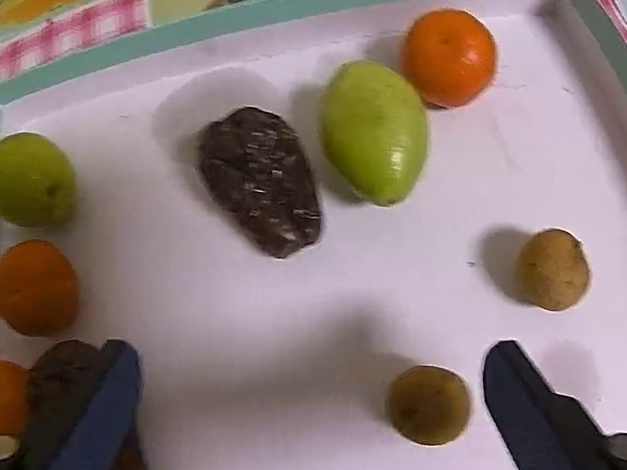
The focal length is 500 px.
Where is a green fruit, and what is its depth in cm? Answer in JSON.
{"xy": [371, 112], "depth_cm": 15.9}
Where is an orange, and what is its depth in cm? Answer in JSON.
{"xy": [446, 54], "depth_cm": 17.2}
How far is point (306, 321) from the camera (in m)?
0.169
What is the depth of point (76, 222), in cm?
19.7
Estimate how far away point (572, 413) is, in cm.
7.7
